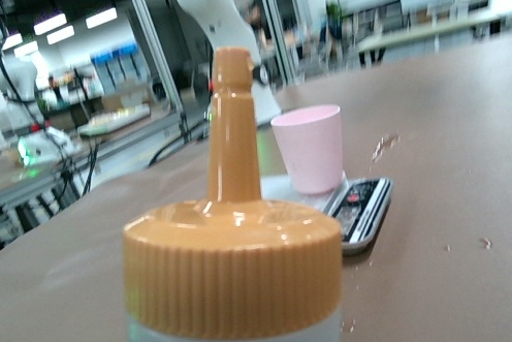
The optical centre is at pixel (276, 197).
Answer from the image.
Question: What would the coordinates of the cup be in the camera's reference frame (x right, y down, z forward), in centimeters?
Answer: (3.3, -6.4, 40.0)

